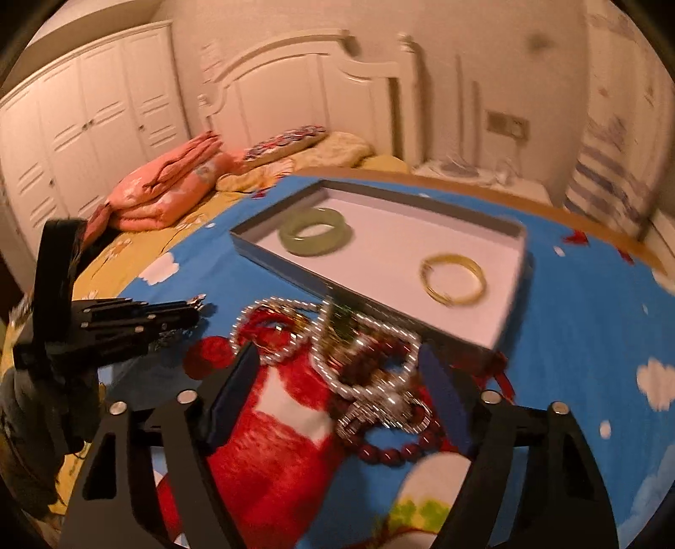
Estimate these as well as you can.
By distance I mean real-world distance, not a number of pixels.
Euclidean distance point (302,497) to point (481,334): 16 centimeters
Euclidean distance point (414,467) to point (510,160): 106 centimeters
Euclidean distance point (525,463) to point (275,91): 153 centimeters
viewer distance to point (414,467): 11 centimeters
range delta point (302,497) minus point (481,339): -6 centimeters
